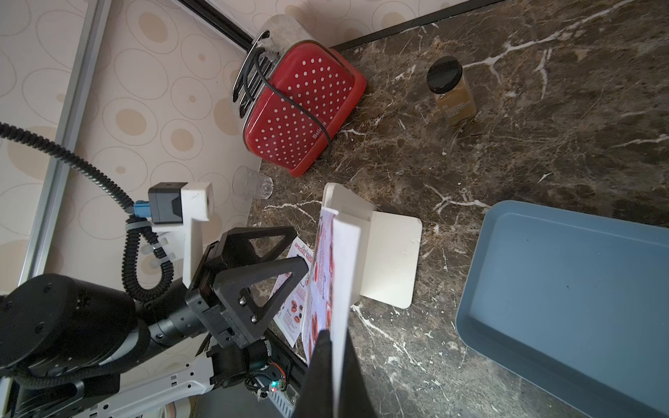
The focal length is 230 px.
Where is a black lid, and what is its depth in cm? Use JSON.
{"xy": [444, 74], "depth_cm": 31.1}
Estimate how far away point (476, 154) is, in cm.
36.9
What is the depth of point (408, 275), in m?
0.397
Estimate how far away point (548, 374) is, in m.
0.274
